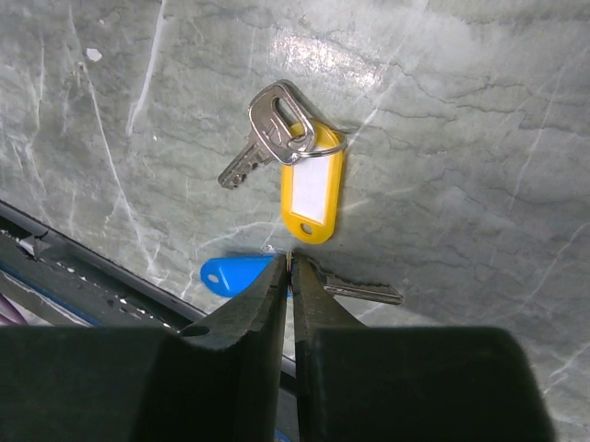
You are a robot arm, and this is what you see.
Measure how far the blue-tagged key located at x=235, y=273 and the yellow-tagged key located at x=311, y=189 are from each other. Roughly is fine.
Approx. 60 mm
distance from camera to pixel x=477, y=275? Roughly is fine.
Approx. 120 mm
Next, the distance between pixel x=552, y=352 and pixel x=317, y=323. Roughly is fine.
Approx. 96 mm
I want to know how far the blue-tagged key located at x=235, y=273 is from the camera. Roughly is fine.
Approx. 162 mm
